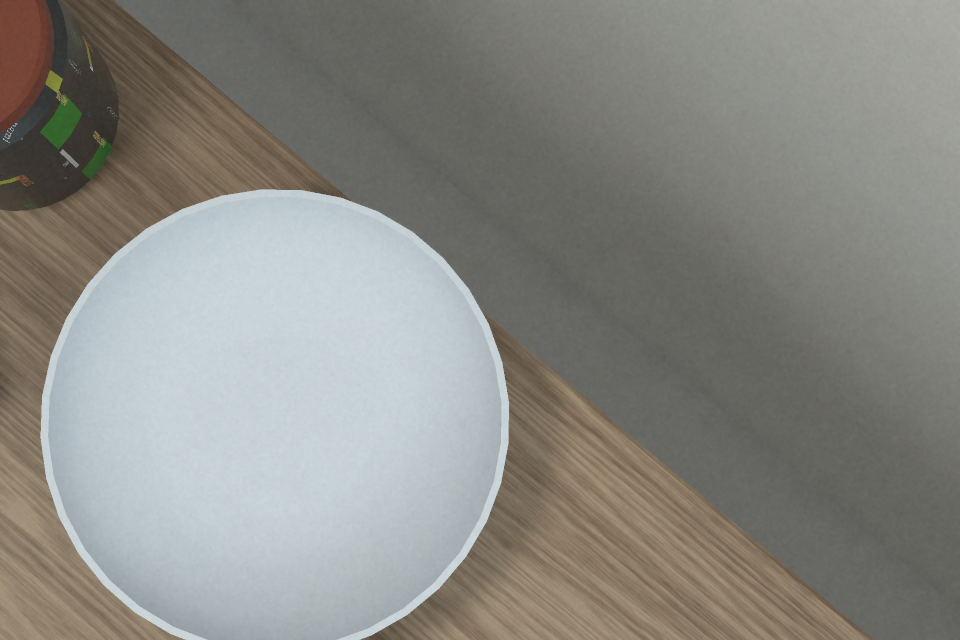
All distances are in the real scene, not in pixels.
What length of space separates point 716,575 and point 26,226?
0.332 m

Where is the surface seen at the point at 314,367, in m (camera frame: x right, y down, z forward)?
(-0.071, 0.020, 0.729)

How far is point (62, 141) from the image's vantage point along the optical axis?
2.192ft

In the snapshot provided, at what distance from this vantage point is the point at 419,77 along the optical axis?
50.46 inches

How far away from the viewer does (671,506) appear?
73.1 cm

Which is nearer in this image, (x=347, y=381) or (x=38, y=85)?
(x=38, y=85)

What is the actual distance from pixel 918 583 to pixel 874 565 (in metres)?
0.043

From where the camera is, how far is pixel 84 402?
0.702 m

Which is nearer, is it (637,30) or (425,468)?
(425,468)

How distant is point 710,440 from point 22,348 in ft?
3.067

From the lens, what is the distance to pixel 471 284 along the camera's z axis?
157.6 cm

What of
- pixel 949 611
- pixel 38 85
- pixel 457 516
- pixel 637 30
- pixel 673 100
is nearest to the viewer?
pixel 38 85

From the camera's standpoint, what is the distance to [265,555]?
0.717 metres

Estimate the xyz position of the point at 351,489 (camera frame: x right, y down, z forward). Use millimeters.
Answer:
(-54, 72, 724)

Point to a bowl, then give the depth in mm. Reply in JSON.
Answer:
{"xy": [274, 420], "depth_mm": 726}

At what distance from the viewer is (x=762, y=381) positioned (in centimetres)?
132.1

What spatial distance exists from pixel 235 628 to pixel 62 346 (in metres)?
0.133

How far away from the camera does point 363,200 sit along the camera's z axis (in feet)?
5.188
